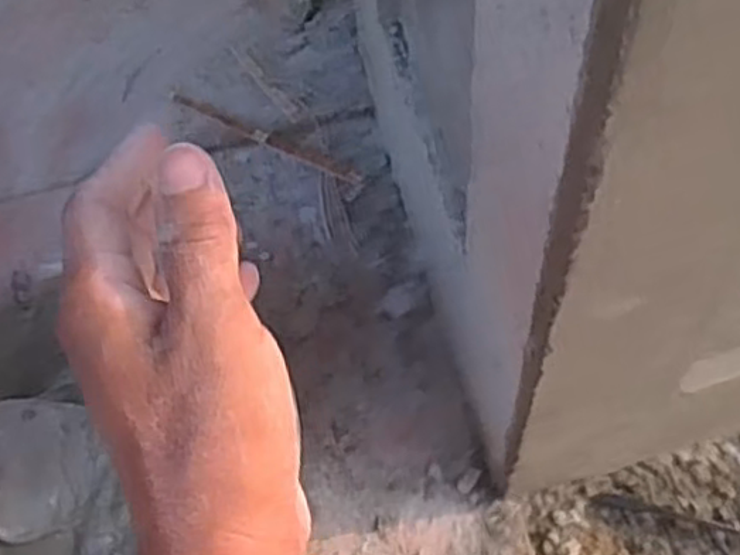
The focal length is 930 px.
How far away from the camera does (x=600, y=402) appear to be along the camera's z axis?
1.660ft

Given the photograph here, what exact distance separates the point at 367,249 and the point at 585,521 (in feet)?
0.832

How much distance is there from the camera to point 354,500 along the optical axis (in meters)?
0.640

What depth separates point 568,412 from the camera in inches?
19.72

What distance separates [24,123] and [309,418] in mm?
365

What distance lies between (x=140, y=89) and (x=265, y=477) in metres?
0.619

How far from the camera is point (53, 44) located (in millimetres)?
825

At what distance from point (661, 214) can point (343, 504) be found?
1.256 ft

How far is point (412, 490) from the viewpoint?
0.642 meters

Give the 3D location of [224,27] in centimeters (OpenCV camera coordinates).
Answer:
(-12.9, -22.1, 82.2)

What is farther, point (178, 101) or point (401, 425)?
point (178, 101)

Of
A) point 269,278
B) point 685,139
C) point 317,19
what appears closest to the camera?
point 685,139

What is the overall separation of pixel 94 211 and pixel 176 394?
0.239 feet

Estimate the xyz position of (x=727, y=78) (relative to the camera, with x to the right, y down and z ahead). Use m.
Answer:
(0.101, -0.056, 0.269)

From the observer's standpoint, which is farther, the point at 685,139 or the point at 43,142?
the point at 43,142

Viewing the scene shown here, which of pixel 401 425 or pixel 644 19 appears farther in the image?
pixel 401 425

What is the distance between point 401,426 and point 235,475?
1.435ft

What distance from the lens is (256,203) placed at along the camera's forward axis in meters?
0.745

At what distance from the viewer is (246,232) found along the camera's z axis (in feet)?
2.420

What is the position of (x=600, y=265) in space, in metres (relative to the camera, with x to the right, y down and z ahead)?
(0.085, -0.004, 0.345)

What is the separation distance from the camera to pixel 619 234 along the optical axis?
327mm

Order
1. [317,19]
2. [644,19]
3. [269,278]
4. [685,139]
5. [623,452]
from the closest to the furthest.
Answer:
[644,19] → [685,139] → [623,452] → [269,278] → [317,19]

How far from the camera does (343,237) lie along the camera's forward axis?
0.719m
